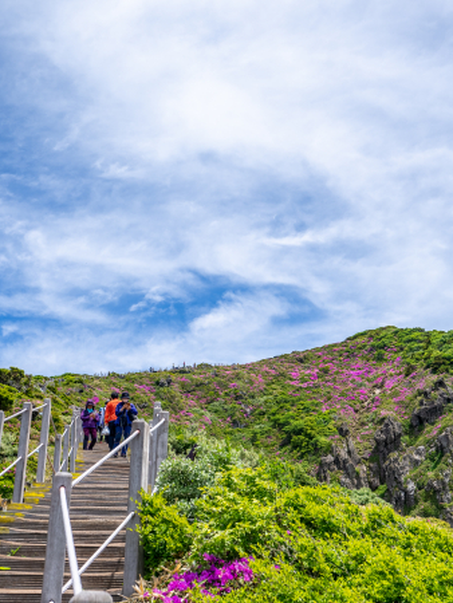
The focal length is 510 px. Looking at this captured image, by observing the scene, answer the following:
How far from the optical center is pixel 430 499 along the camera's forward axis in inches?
1334

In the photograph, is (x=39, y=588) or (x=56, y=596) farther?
(x=39, y=588)

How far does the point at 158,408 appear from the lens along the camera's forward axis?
831cm

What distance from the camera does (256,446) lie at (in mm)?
33178

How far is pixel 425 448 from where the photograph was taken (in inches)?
1429

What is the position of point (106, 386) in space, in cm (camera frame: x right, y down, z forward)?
(-879, 639, 3723)

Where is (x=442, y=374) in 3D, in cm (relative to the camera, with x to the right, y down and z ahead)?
(1827, 627, 4166)

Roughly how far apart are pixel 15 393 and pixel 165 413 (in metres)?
12.3

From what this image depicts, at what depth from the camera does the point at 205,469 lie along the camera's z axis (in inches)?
241

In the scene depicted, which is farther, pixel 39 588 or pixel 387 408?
pixel 387 408

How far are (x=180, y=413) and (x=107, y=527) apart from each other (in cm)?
3202

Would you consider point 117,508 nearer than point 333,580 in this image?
No

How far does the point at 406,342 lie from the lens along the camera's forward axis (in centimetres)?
5062

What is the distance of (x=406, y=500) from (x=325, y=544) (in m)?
34.6

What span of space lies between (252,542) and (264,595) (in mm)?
915

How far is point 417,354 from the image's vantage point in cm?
4705

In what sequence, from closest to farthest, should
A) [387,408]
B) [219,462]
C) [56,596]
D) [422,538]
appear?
[56,596], [422,538], [219,462], [387,408]

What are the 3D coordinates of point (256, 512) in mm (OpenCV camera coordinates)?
(266, 1870, 4326)

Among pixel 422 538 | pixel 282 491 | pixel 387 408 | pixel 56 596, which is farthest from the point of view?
pixel 387 408

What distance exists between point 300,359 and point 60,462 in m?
43.4

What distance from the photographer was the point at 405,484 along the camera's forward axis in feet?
113

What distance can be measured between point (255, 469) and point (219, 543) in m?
1.44

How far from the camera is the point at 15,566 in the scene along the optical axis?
5.40 meters
